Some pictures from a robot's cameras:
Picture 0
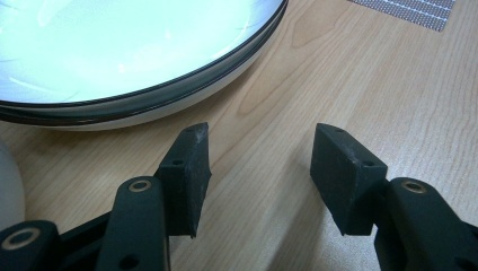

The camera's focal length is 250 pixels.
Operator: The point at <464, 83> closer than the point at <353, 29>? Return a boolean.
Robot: true
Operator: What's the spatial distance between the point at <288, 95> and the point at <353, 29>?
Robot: 0.070 meters
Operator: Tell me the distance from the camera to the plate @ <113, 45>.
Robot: 0.137 meters
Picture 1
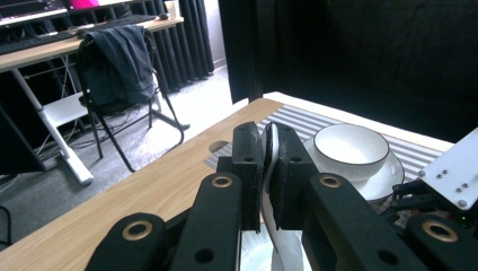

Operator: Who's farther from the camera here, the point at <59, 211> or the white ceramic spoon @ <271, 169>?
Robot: the point at <59, 211>
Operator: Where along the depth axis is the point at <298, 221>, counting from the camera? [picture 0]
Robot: 0.098 meters
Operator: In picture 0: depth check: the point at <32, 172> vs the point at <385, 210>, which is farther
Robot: the point at <32, 172>
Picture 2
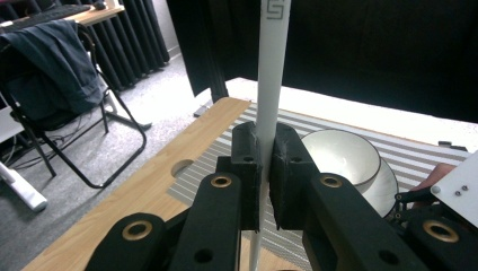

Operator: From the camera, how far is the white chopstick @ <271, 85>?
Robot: 0.081 meters
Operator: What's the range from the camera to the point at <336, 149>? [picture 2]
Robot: 0.384 meters
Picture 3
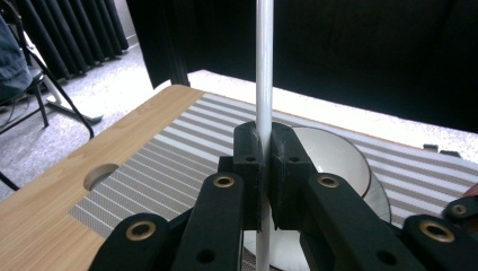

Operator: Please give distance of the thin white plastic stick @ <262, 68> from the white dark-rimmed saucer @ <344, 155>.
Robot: 0.206 meters
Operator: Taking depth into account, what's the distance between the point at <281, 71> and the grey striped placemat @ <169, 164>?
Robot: 1.074 meters
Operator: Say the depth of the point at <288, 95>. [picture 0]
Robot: 0.130 meters
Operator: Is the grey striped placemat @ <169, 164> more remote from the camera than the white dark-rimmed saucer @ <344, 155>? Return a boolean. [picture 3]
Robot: true
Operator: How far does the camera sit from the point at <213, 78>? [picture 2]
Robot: 1.537 meters
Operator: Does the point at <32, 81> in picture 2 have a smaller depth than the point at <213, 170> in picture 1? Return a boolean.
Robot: false
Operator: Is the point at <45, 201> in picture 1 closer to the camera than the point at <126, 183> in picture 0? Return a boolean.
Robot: false
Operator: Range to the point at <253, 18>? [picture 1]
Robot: 1.416 meters
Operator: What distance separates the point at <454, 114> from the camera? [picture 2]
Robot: 1.094 meters
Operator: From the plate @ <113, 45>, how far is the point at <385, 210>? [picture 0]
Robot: 0.150 meters
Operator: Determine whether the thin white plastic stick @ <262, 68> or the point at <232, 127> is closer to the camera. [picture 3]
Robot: the thin white plastic stick @ <262, 68>
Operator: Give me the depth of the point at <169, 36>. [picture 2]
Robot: 2.489 meters
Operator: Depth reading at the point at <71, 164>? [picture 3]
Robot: 0.356 meters
